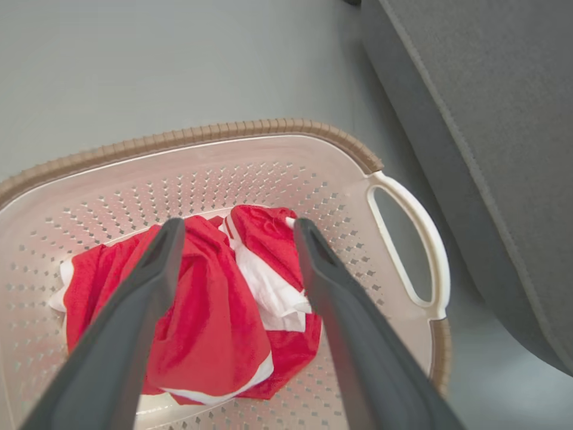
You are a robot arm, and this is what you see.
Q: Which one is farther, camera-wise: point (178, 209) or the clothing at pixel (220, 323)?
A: Point (178, 209)
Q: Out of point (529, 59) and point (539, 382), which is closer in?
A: Point (529, 59)
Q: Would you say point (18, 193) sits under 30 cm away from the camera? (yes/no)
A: Yes
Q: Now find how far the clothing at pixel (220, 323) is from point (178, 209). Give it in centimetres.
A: 12.3 cm
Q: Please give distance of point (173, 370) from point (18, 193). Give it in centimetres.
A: 14.8 cm
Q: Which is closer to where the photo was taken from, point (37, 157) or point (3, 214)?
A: Point (3, 214)
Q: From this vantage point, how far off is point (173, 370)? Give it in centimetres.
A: 18.5 cm
